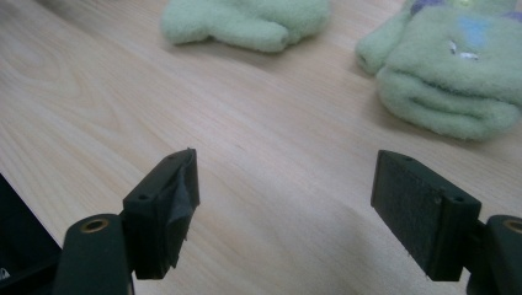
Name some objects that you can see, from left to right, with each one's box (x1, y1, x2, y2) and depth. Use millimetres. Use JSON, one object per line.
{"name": "green fuzzy glove", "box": [161, 0, 329, 53], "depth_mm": 187}
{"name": "green fuzzy glove", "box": [356, 0, 522, 140], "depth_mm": 135}

